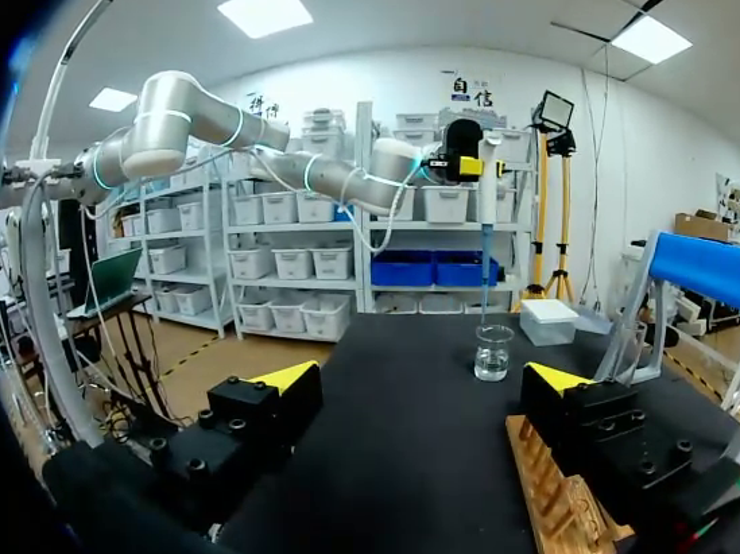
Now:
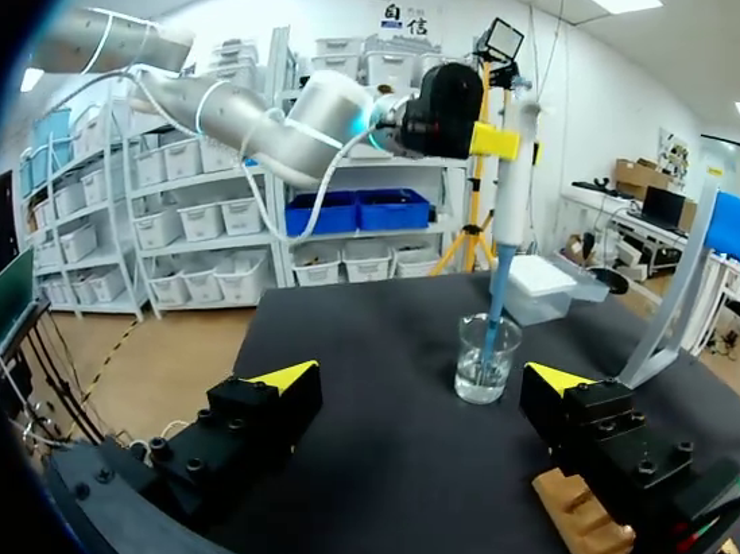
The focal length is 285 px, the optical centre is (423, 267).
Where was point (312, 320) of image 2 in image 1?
[390, 331]
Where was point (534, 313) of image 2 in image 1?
[546, 338]
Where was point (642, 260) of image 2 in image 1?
[701, 315]
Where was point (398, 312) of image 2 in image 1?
[450, 332]
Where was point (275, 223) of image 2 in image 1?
[361, 272]
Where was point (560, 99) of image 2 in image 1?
[618, 159]
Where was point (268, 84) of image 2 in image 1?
[357, 150]
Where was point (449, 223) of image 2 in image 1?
[516, 282]
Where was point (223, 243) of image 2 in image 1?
[311, 284]
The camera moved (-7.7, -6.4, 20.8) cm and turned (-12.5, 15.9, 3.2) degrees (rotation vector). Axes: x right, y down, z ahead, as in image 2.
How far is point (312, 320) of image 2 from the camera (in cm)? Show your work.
Match in image 1: (390, 331)
Lens distortion: too large to triangulate
Depth by eye ≈ 42.3 cm
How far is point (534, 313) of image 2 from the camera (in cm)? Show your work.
Match in image 1: (546, 338)
Lens distortion: too large to triangulate
Depth by eye ≈ 41.9 cm
